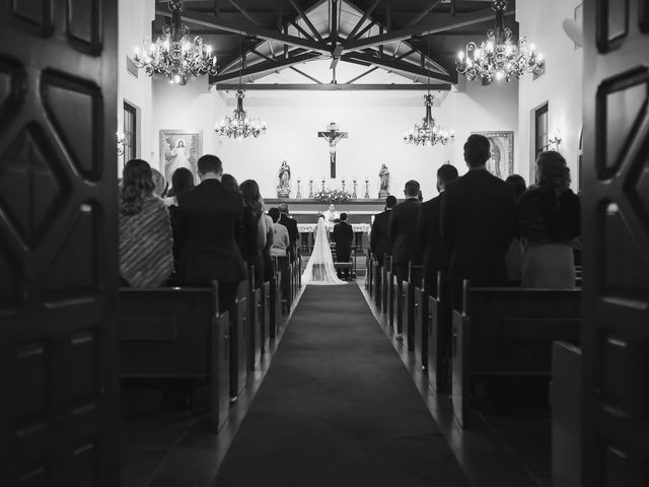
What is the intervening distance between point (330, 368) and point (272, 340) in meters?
1.28

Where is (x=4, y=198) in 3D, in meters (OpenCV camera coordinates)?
(-0.68, -0.10, 1.55)

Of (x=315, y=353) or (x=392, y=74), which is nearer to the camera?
(x=315, y=353)

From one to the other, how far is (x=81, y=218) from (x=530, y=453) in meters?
2.17

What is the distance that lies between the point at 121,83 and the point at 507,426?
9510mm

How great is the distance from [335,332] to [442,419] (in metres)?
3.15

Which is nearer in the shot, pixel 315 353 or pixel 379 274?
pixel 315 353

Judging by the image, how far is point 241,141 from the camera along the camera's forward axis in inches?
755

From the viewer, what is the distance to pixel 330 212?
1673 cm

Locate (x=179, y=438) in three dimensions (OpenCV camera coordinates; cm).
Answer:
(-66, 89, 332)

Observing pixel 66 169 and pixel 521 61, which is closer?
pixel 66 169

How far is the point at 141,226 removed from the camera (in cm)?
370

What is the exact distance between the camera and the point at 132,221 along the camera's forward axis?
146 inches

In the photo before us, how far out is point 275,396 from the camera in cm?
416

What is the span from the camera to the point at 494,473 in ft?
9.30

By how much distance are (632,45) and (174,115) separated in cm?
1662

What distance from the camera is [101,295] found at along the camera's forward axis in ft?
6.15

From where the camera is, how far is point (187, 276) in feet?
12.7

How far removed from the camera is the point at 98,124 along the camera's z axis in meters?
1.84

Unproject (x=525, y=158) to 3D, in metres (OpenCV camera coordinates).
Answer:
(3.57, -1.50, 12.93)

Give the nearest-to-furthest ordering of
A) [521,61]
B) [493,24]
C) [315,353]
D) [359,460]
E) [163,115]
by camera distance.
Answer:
[359,460]
[315,353]
[521,61]
[493,24]
[163,115]

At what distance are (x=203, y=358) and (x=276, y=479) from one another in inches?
38.8

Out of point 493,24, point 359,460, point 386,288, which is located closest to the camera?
point 359,460
